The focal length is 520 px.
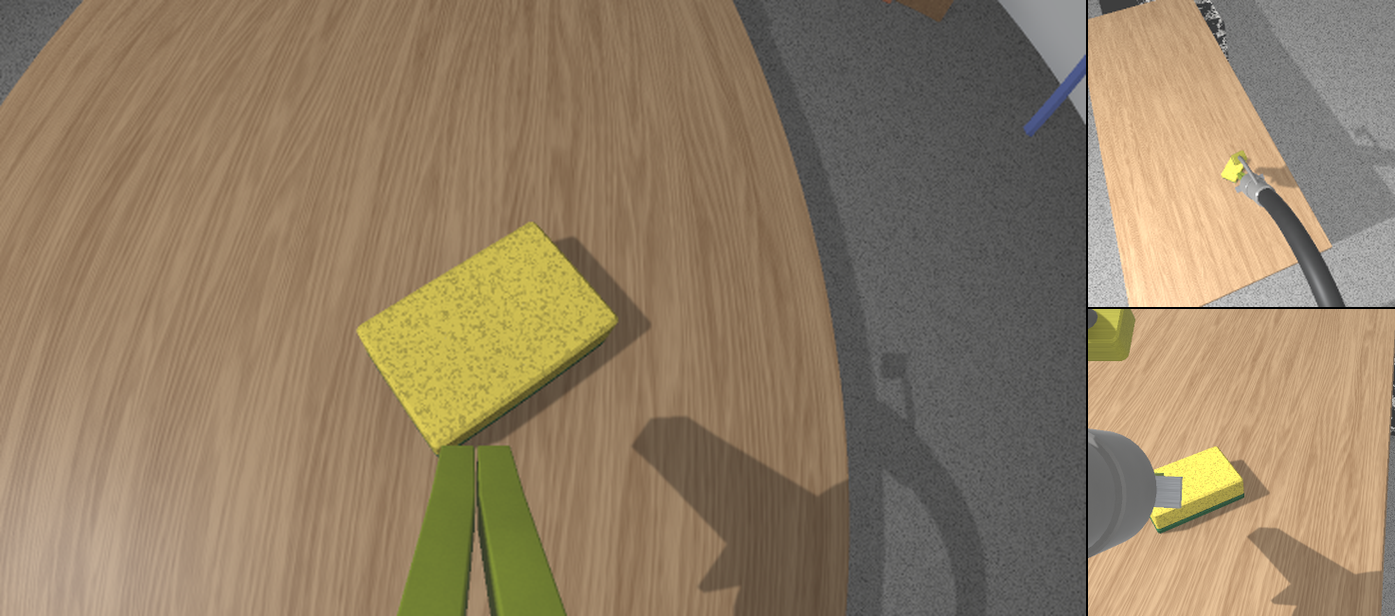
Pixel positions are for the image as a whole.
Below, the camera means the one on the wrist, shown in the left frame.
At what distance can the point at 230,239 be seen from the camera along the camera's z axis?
0.26 meters

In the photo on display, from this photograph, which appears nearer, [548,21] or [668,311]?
[668,311]

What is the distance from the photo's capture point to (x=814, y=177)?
1.40 m

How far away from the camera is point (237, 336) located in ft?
0.77

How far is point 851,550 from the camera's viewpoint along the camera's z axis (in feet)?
3.16

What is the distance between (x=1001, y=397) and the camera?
3.923 feet

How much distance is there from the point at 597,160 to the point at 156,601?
1.143 feet

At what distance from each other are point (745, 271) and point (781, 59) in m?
1.79

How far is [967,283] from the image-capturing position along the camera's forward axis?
1.35 m

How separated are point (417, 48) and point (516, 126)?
0.349ft

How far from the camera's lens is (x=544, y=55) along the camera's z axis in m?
0.35

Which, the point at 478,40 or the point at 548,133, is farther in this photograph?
the point at 478,40

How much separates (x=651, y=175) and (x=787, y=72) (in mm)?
1702

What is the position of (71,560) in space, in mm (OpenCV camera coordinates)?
(-237, 138, 168)

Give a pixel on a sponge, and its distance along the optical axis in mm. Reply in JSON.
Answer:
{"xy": [486, 336], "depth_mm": 226}

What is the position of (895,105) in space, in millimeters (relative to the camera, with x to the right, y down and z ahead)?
(1453, -775, 1677)

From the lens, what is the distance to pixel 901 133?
1.60 metres
